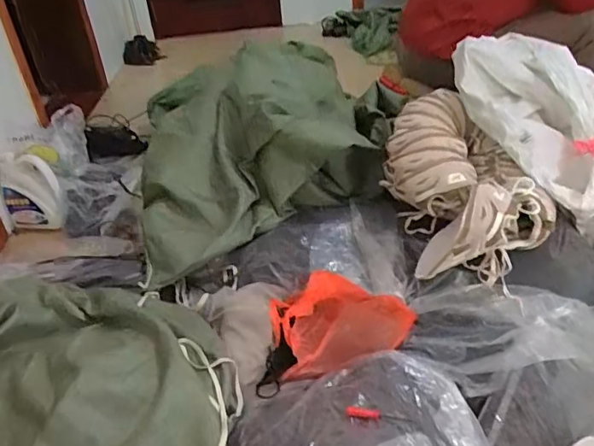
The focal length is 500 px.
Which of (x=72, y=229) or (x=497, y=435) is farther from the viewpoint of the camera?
(x=72, y=229)

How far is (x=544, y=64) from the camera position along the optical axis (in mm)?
1170

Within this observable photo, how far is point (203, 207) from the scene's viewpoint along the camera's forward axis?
123.0 cm

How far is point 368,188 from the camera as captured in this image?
3.976 ft

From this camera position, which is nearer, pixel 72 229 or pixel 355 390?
pixel 355 390

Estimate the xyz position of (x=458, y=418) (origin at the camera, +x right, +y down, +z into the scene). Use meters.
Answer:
(0.245, 0.295, 0.763)

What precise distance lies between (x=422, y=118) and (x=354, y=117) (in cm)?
49.8

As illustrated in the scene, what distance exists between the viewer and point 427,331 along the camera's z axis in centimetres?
93.4

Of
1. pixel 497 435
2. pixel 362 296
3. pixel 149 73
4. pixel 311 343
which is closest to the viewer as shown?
pixel 497 435

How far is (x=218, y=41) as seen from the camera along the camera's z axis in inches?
101.25

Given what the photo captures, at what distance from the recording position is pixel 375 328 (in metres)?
0.943

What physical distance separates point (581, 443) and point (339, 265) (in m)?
0.524

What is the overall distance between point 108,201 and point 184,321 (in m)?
0.642

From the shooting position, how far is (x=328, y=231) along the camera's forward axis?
1136 millimetres

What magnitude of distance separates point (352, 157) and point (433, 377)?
0.555 meters

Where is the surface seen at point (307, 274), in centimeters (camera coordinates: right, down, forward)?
(2.1, 10.4, 101.4)

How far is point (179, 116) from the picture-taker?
1340 millimetres

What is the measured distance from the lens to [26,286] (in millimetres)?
991

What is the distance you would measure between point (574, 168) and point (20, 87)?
5.614 ft

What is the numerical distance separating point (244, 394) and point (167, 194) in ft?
1.952

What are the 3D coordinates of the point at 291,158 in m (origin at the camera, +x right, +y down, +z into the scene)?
(-0.013, -0.154, 1.205)

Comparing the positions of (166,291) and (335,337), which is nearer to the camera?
(335,337)

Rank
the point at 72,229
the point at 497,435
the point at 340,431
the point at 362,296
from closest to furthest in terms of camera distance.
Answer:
the point at 340,431
the point at 497,435
the point at 362,296
the point at 72,229
